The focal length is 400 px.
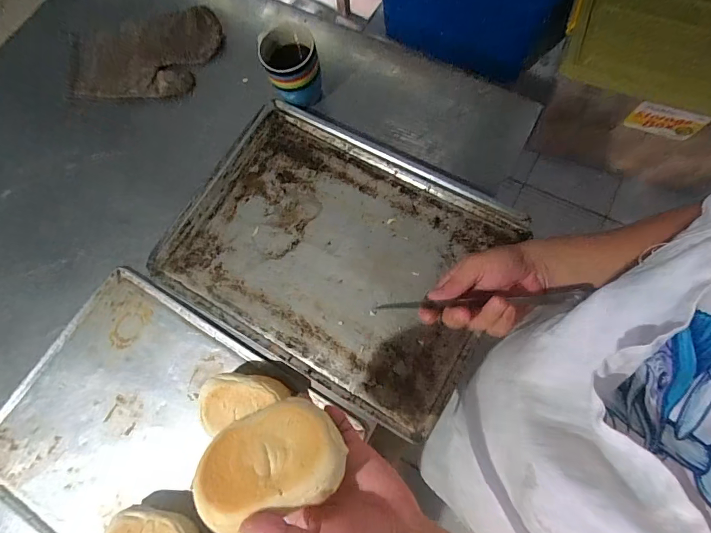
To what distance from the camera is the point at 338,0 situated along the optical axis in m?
1.85

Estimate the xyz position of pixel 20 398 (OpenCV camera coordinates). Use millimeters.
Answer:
(-480, 189, 570)

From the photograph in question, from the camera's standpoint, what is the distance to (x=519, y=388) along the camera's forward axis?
13.11 inches

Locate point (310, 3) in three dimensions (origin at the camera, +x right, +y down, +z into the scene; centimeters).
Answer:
(-20.9, -123.0, 185.8)

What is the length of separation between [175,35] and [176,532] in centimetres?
79.1

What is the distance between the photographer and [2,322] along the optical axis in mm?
603

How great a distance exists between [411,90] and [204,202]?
391 millimetres

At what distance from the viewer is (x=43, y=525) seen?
1.705 ft

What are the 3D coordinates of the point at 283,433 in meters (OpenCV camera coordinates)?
(-0.058, 0.134, 0.318)

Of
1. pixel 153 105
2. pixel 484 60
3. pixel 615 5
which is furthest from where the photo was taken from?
pixel 484 60

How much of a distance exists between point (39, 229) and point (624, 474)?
791mm

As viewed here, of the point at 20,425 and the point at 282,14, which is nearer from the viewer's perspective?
the point at 20,425

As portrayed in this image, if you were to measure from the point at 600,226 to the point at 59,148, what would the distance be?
1658 millimetres

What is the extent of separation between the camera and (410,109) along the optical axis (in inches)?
26.28

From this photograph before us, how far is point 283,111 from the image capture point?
2.143ft

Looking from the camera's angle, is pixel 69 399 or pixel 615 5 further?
pixel 615 5

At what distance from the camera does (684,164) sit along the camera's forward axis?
1.31m

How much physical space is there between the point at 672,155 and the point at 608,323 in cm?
139.0

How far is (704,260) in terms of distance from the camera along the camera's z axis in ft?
0.76

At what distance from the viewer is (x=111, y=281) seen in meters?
0.61

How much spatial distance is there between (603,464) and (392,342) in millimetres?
305

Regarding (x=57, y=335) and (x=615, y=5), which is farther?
(x=615, y=5)

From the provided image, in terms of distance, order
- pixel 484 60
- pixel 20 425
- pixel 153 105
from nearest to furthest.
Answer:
pixel 20 425 < pixel 153 105 < pixel 484 60
